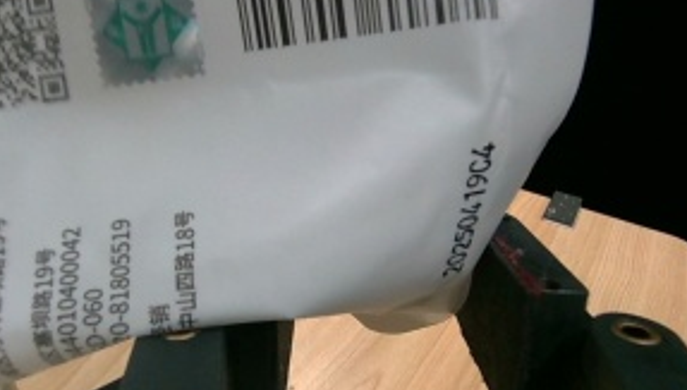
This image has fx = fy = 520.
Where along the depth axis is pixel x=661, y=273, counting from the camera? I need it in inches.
12.7 inches.
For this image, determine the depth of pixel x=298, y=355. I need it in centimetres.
24.3 centimetres.
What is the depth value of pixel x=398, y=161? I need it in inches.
2.6 inches.
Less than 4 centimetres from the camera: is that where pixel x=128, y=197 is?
No.
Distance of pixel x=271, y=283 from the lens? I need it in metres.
0.067 metres.
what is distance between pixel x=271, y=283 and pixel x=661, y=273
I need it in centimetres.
33.0 centimetres.
